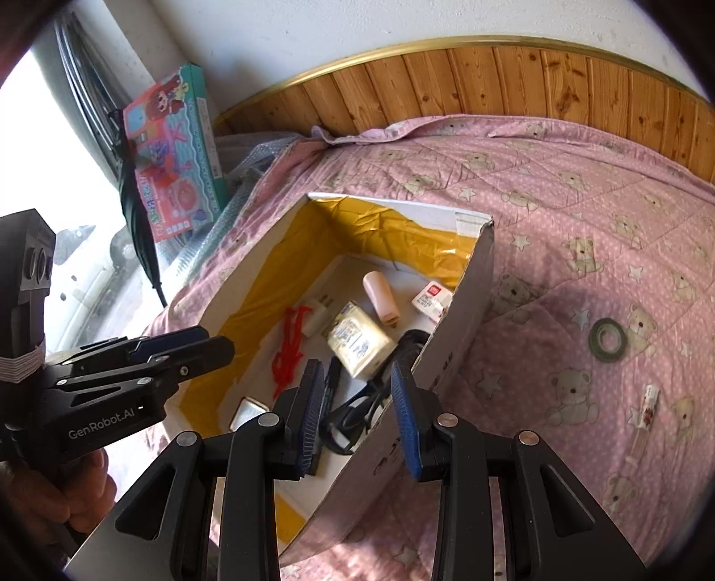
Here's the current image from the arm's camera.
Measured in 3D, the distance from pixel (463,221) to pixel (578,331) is 174 mm.
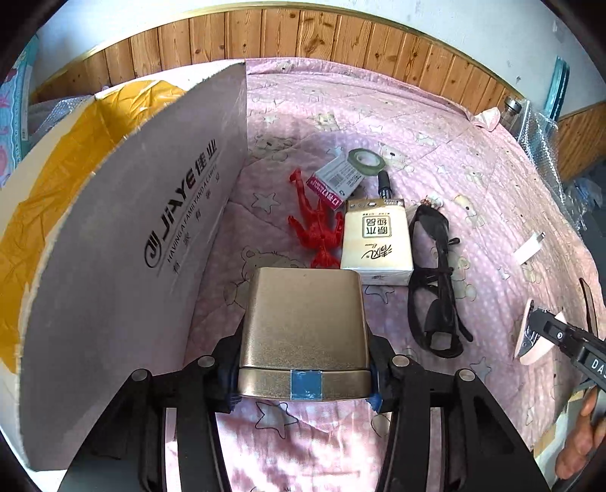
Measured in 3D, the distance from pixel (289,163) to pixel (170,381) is 249 mm.
